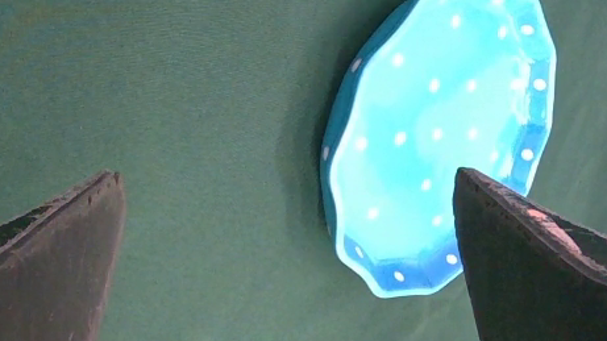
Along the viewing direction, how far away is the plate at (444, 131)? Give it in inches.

approximately 13.7 in

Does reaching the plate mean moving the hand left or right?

right

